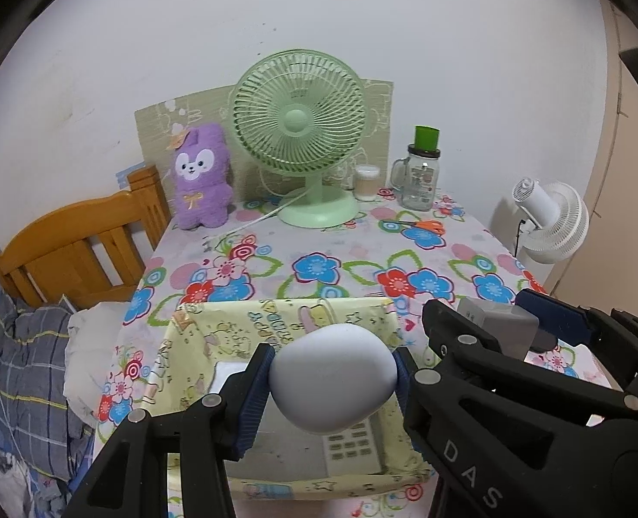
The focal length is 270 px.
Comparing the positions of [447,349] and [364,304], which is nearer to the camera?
[447,349]

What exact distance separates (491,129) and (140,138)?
930mm

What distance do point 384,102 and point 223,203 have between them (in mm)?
434

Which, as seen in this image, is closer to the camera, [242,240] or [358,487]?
[358,487]

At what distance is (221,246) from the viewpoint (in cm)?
47.3

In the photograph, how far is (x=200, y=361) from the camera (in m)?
0.230

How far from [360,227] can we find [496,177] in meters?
0.572

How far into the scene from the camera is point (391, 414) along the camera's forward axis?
0.175 metres

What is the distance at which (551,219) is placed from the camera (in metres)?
0.573

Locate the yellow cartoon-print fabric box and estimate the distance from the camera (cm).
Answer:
(225, 325), 23.1 cm

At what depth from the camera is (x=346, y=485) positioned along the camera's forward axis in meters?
0.106

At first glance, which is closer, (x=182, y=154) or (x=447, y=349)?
(x=447, y=349)

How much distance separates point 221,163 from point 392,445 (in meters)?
0.542

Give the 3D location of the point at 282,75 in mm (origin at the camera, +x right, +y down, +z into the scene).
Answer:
(-54, -263, 309)

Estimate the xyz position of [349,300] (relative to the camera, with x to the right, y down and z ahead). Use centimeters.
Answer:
(2.5, 3.5, 22.1)

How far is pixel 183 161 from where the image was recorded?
0.474 m

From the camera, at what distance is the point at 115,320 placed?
406mm

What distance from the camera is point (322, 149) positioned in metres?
0.388
